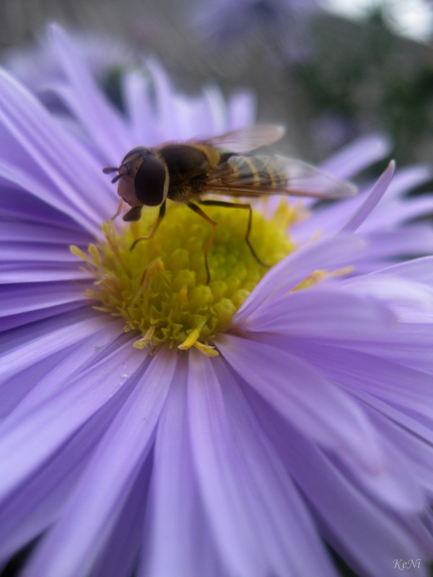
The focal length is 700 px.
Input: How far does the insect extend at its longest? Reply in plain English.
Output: It's about 1.2 cm long.
